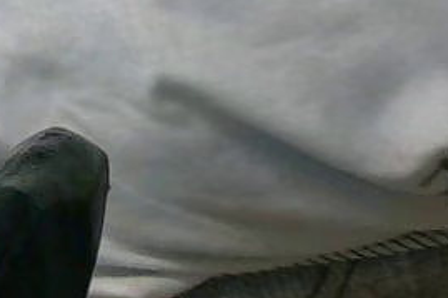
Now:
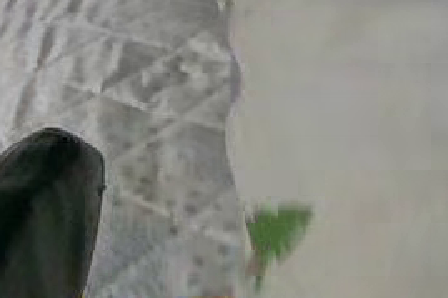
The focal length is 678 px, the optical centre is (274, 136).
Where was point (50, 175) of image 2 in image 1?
on the gripper
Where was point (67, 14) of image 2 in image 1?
out of view
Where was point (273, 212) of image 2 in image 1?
out of view
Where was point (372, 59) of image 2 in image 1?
out of view
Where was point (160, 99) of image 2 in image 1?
out of view
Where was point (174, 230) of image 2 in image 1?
out of view
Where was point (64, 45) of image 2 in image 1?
out of view
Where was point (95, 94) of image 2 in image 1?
out of view
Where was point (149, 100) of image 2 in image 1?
out of view
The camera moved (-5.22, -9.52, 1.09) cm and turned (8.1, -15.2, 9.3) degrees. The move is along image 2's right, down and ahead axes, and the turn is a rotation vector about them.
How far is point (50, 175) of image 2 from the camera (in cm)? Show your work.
In image 1: it moves with the camera, so can't triangulate
Depth: about 8.2 cm
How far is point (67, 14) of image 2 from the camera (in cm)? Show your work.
In image 1: out of view, so can't triangulate
Depth: about 77.9 cm
